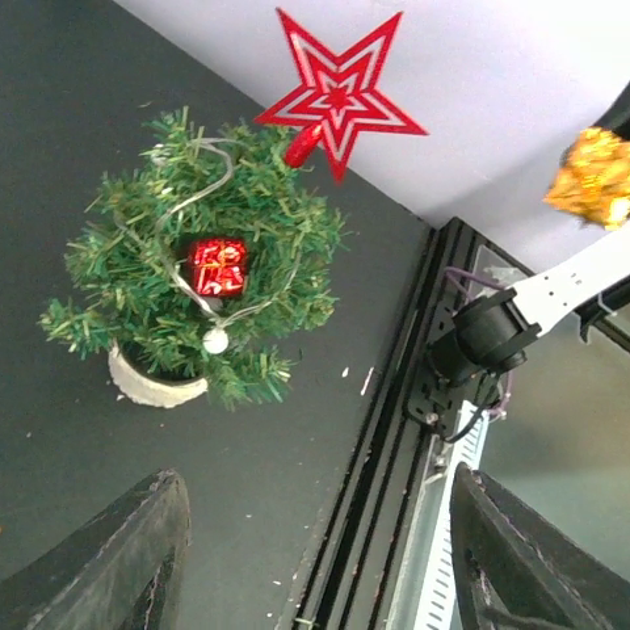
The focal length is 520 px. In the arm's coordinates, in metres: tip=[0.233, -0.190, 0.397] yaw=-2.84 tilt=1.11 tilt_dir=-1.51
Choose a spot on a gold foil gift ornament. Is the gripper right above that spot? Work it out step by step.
Gold foil gift ornament: at (604, 171)
Where the gripper would land: (97, 628)
Gap right in the picture ≈ 0.114 m
Gap up in the picture ≈ 0.136 m
Picture right, in the arm's axes = (cos(yaw), sin(yaw)) = (cos(-2.84), sin(-2.84)) = (-0.955, -0.297)
Picture up, in the arm's axes = (-sin(yaw), cos(yaw)) = (0.297, -0.955)
Move = gap right × picture right + gap up × picture up = 0.114 × (-0.955, -0.297) + 0.136 × (0.297, -0.955) = (-0.068, -0.164) m
Target = tip + move = (0.233, -0.190) + (-0.068, -0.164) = (0.165, -0.354) m
Length of the move = √((-0.068)² + (-0.164)²) = 0.178 m
Lined up (within 0.02 m)? 0.178 ≥ 0.02, so no
